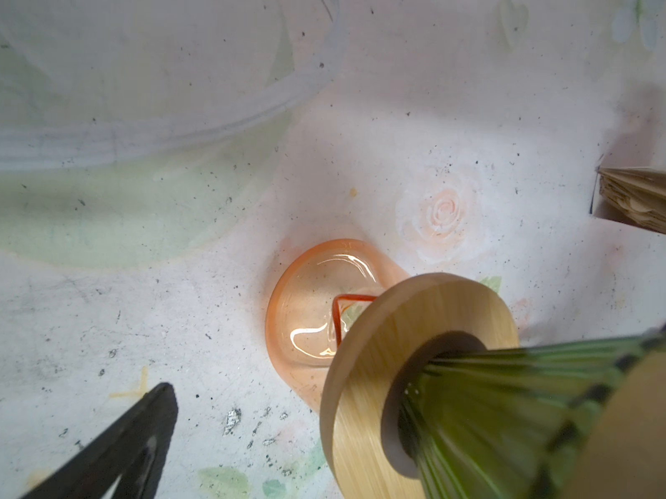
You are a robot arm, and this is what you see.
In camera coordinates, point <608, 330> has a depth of 39.0 centimeters.
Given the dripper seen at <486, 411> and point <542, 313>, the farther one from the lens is point <542, 313>.
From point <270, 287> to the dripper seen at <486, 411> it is 13.8 centimeters.
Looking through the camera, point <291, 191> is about 18.1 centimeters away.
